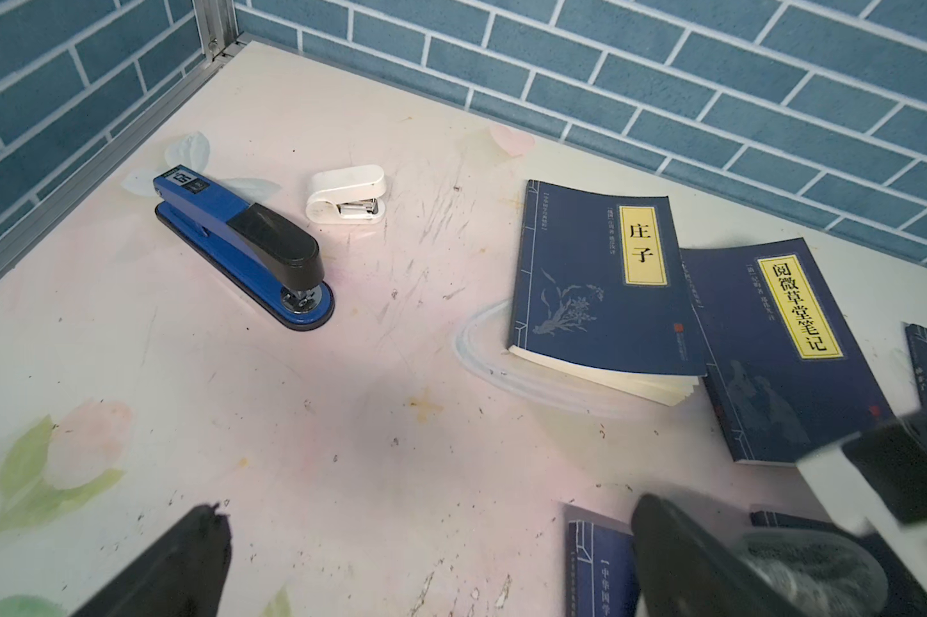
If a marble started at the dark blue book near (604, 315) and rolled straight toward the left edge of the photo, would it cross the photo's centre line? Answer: Yes.
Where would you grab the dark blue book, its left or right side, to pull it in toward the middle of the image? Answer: Left.
